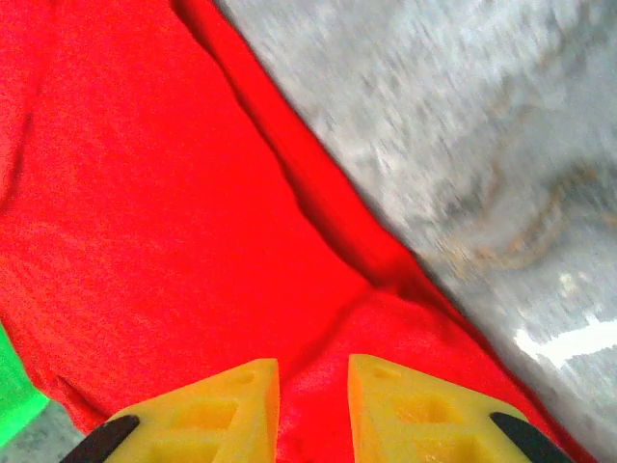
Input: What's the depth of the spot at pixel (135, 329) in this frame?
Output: The photo places the spot at pixel (135, 329) at a depth of 277mm.
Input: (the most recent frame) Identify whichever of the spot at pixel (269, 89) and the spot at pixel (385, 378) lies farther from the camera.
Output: Ranking the spot at pixel (269, 89) and the spot at pixel (385, 378) by depth, the farther comes out as the spot at pixel (269, 89).
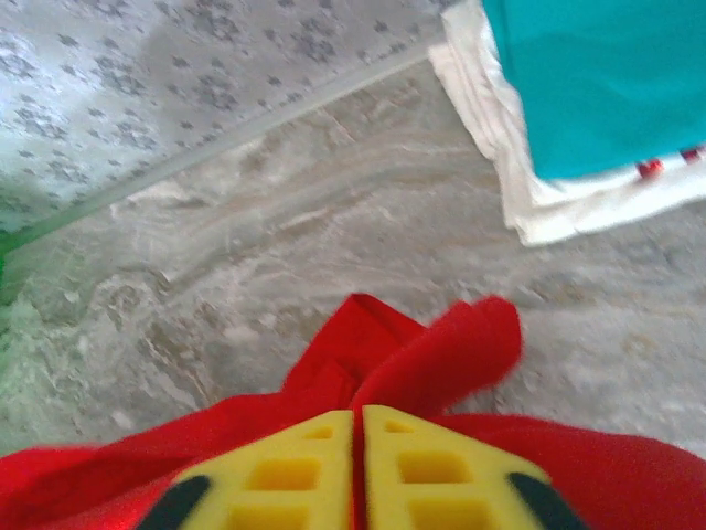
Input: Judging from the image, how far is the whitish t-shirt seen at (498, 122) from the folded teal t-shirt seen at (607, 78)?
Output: As the crow flies, the whitish t-shirt seen at (498, 122) to the folded teal t-shirt seen at (607, 78) is 70mm.
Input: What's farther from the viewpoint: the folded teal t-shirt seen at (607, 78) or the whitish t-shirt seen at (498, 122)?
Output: Of the folded teal t-shirt seen at (607, 78) and the whitish t-shirt seen at (498, 122), the camera is farther from the whitish t-shirt.
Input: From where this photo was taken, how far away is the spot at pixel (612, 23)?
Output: In this image, the depth of the spot at pixel (612, 23) is roughly 251mm.
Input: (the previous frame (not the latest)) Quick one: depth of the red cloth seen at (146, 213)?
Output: From where the picture was taken, the red cloth seen at (146, 213) is about 209mm away.
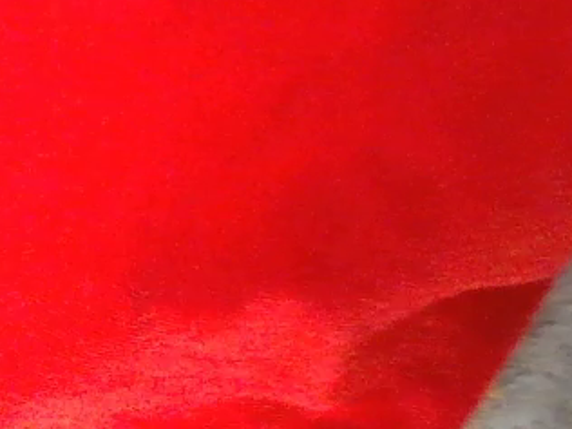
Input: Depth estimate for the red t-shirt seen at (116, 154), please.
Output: In this image, the depth of the red t-shirt seen at (116, 154) is roughly 117mm.
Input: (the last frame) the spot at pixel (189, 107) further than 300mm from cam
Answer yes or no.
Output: no
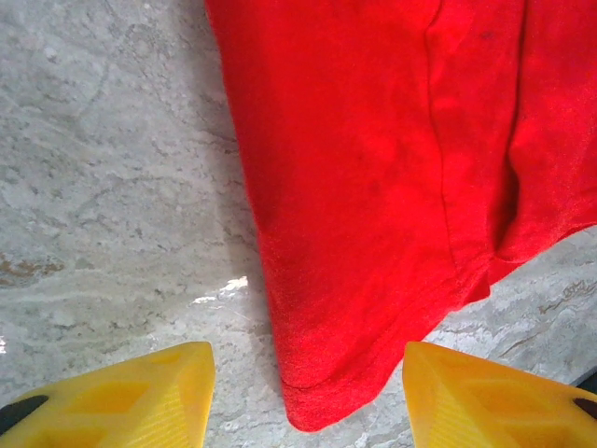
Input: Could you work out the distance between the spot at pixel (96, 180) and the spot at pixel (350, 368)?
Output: Between the spot at pixel (96, 180) and the spot at pixel (350, 368), the distance is 106mm.
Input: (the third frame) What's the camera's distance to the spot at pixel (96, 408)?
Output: The depth of the spot at pixel (96, 408) is 126mm.
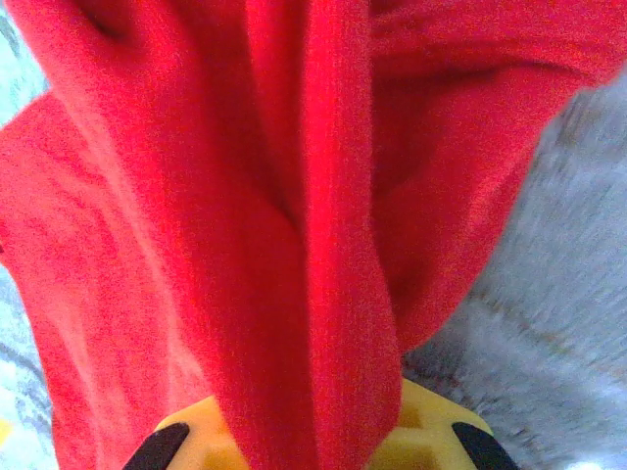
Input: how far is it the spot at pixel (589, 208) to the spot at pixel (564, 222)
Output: In the real scene, the spot at pixel (589, 208) and the spot at pixel (564, 222) are separated by 6mm, point to point.
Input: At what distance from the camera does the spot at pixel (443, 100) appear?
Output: The spot at pixel (443, 100) lies at roughly 94mm from the camera.
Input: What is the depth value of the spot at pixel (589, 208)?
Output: In this image, the depth of the spot at pixel (589, 208) is roughly 87mm.
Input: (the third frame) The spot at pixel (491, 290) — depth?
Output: Measured from the camera, the spot at pixel (491, 290) is 99mm away.
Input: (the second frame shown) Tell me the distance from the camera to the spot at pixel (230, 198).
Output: The photo places the spot at pixel (230, 198) at a depth of 428mm.
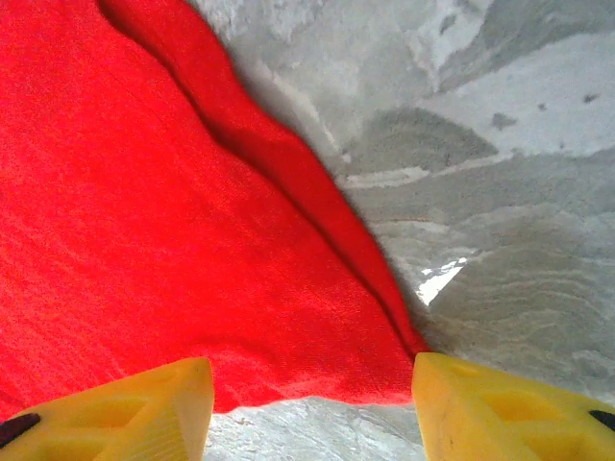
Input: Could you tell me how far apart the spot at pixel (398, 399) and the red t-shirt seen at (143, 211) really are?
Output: Measured in 3D, the distance from the spot at pixel (398, 399) to the red t-shirt seen at (143, 211) is 101mm.
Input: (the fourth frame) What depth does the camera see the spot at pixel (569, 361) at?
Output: Relative to the camera, the spot at pixel (569, 361) sits at a depth of 262mm.
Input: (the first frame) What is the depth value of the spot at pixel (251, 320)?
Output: The z-distance from the camera to the spot at pixel (251, 320) is 191mm.
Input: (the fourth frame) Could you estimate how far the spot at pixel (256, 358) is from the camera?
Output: The photo places the spot at pixel (256, 358) at a depth of 124mm.
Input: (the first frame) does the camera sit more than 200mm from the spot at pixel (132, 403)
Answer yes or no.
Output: yes
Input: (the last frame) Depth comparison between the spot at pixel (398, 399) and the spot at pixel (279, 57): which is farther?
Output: Between the spot at pixel (398, 399) and the spot at pixel (279, 57), the more distant from the lens is the spot at pixel (398, 399).
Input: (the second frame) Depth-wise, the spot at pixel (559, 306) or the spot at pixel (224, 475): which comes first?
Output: From the camera's viewpoint, the closer of the spot at pixel (559, 306) and the spot at pixel (224, 475) is the spot at pixel (224, 475).
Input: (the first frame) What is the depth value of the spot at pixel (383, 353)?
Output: From the look of it, the spot at pixel (383, 353) is 149mm from the camera.
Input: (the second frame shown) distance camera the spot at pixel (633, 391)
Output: Seen from the camera, the spot at pixel (633, 391) lies at a depth of 244mm.
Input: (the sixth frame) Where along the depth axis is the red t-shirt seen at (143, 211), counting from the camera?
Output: Relative to the camera, the red t-shirt seen at (143, 211) sits at a depth of 126mm.
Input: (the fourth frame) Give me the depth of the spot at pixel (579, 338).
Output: From the look of it, the spot at pixel (579, 338) is 261mm from the camera.
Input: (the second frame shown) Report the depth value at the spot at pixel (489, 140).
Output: Seen from the camera, the spot at pixel (489, 140) lies at a depth of 308mm.
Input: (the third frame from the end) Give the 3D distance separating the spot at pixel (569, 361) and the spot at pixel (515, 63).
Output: The distance of the spot at pixel (569, 361) from the spot at pixel (515, 63) is about 225mm.
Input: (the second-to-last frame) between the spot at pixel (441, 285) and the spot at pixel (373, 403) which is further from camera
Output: Of the spot at pixel (441, 285) and the spot at pixel (373, 403), the more distant from the viewpoint is the spot at pixel (441, 285).
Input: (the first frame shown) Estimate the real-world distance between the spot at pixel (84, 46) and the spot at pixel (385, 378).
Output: The actual distance between the spot at pixel (84, 46) and the spot at pixel (385, 378) is close to 200mm.
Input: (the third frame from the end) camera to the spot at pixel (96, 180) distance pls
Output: The spot at pixel (96, 180) is at a depth of 88mm.
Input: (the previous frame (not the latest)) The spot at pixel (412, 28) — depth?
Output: The distance between the lens and the spot at pixel (412, 28) is 92mm.
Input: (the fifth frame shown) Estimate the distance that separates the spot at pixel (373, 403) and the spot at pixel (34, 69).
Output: The vector from the spot at pixel (373, 403) to the spot at pixel (34, 69) has a length of 257mm.
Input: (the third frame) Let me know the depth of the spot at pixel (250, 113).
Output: The camera is separated from the spot at pixel (250, 113) by 106mm.
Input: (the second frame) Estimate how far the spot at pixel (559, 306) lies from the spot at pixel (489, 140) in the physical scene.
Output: The real-world distance between the spot at pixel (489, 140) and the spot at pixel (559, 306) is approximately 125mm.
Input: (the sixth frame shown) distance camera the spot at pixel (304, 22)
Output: In camera coordinates, the spot at pixel (304, 22) has a depth of 76mm.
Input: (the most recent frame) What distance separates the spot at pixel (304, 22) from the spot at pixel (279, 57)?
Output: distance from the spot at pixel (304, 22) to the spot at pixel (279, 57) is roughly 9mm
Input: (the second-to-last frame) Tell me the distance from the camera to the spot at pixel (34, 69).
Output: Looking through the camera, the spot at pixel (34, 69) is about 216mm away.
